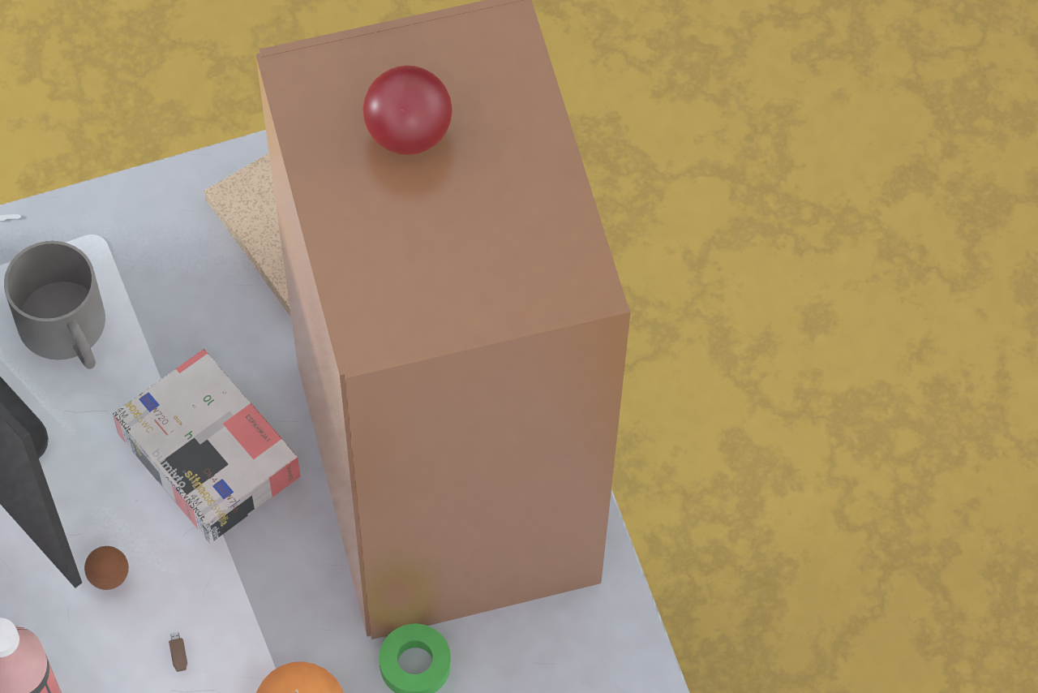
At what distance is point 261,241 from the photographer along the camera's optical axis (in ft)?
8.82

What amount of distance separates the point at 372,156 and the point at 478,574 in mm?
488

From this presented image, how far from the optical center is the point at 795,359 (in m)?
3.36

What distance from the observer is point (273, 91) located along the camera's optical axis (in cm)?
214.4

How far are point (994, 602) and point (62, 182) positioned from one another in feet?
4.06

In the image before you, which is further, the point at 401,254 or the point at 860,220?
the point at 860,220

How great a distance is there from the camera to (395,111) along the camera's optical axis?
2.07 m

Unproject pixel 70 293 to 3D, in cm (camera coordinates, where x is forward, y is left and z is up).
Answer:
(267.8, 42.8, 5.1)

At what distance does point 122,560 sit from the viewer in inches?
99.61

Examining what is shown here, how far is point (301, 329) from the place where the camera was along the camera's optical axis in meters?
2.44

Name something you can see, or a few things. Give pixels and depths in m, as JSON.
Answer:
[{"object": "ball", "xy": [407, 109], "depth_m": 2.066}, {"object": "box", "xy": [207, 445], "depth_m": 2.563}]

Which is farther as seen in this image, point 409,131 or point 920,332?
point 920,332

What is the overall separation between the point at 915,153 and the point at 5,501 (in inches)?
56.68

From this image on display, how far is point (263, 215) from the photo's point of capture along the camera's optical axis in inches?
106.34

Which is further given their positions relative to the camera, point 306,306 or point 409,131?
point 306,306

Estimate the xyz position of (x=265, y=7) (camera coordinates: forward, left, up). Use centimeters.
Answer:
(357.2, 32.3, 43.1)

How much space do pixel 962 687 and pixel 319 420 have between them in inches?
40.30

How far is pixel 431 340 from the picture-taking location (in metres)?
2.05
